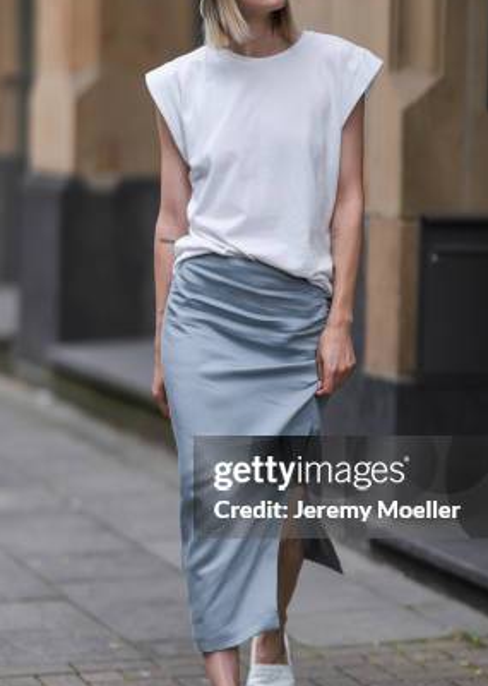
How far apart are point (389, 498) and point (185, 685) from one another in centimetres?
216

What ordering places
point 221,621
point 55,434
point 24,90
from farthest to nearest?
point 24,90 > point 55,434 > point 221,621

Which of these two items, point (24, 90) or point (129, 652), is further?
point (24, 90)

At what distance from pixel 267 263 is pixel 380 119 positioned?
11.6 ft

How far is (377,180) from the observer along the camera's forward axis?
10.6m

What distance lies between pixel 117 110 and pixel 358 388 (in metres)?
5.34

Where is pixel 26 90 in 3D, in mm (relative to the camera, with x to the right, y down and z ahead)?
(-1506, -1749, 20072)

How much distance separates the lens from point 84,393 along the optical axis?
49.8 ft

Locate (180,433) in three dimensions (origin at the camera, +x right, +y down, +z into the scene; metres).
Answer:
(-0.16, 0.22, 7.16)

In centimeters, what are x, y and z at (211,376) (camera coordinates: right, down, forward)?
(-8, 8, 712)

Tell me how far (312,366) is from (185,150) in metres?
0.62

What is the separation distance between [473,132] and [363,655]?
98.5 inches

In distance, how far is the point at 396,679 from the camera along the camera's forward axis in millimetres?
8428

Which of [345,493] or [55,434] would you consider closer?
[345,493]

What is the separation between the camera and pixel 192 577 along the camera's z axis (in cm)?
718

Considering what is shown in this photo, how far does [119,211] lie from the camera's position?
15926 millimetres

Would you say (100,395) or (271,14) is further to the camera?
(100,395)

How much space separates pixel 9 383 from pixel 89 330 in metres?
0.93

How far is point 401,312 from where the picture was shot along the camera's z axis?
1046 centimetres

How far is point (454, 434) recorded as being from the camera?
34.8 feet

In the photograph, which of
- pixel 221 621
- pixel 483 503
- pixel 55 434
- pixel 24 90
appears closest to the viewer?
pixel 221 621

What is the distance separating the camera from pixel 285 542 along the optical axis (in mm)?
7502

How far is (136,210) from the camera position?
1596cm
